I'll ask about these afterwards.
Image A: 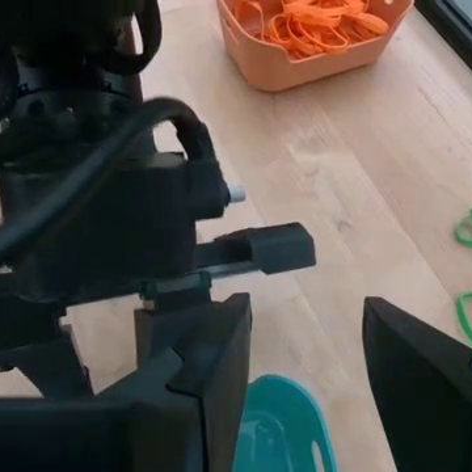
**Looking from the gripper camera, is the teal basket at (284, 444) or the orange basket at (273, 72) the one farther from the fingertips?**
the orange basket

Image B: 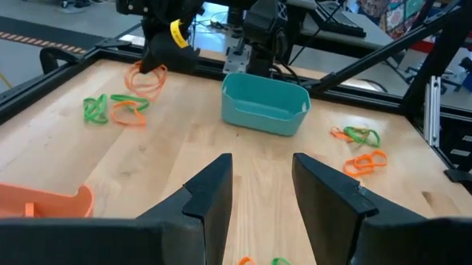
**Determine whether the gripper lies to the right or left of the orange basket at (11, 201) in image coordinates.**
right

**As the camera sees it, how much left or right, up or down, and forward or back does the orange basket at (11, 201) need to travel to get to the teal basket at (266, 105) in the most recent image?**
right by 0.276 metres, up by 0.112 metres, forward by 0.263 metres

